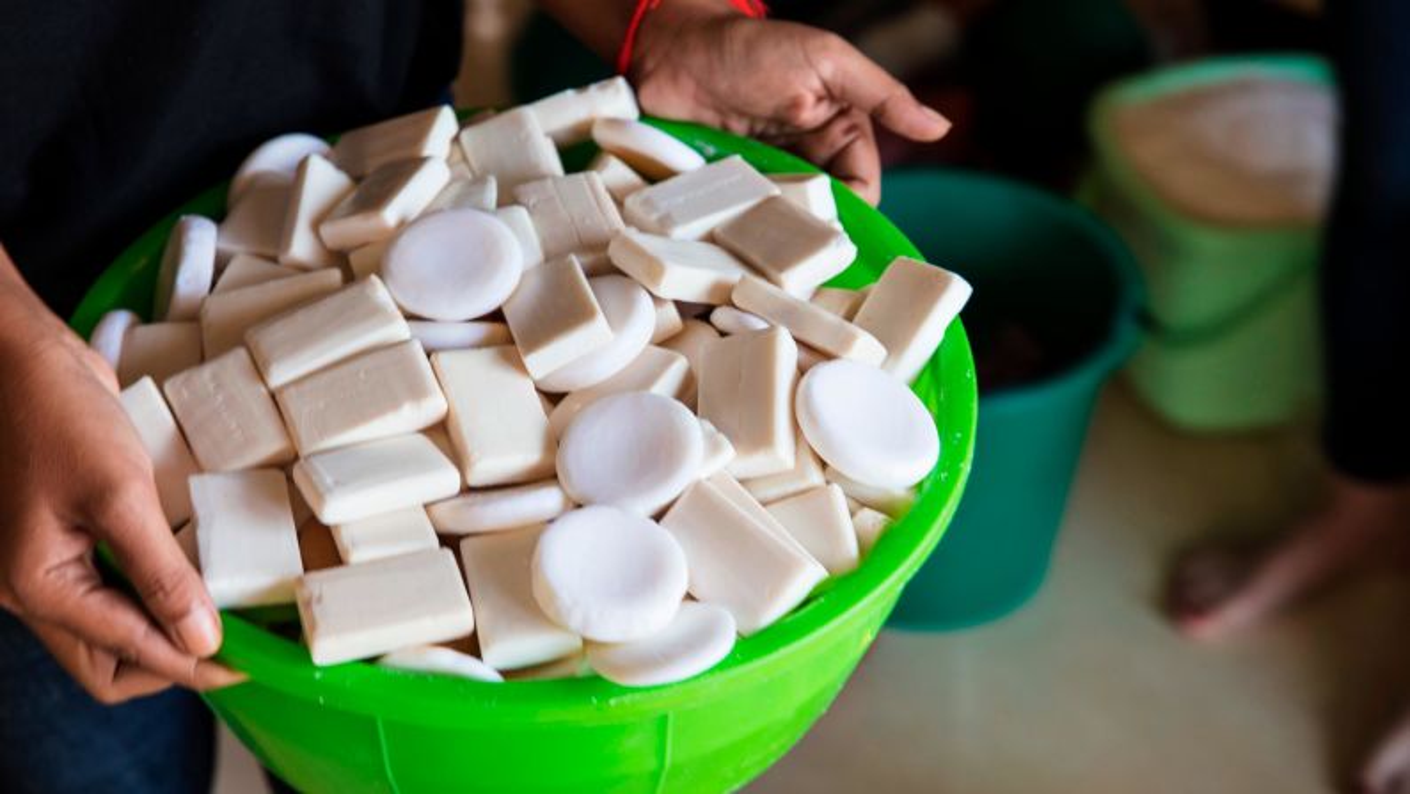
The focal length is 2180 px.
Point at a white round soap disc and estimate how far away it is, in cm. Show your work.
Pixel: (608, 574)
Edge pixels: (533, 558), (684, 592)
Size in the image = sqrt((684 - 533)^2 + (592 - 558)^2) = 155 px
Real size ≈ 6.9 cm
Depth = focal length * real size / size in the image = 2180 * 6.9 / 155 = 97.0 cm
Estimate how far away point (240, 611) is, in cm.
99.5
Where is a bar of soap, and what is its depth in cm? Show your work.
Pixel: (382, 606)
Edge pixels: (301, 620), (466, 592)
Size in the image = sqrt((466 - 301)^2 + (620 - 592)^2) = 167 px
Real size ≈ 7.5 cm
Depth = focal length * real size / size in the image = 2180 * 7.5 / 167 = 97.9 cm
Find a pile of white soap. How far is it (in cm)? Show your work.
Pixel: (526, 393)
Edge pixels: (121, 379), (924, 407)
Size in the image = sqrt((924 - 121)^2 + (407 - 379)^2) = 803 px
Real size ≈ 38.8 cm
Depth = focal length * real size / size in the image = 2180 * 38.8 / 803 = 105.3 cm
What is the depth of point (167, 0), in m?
1.126
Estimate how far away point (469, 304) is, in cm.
108.8
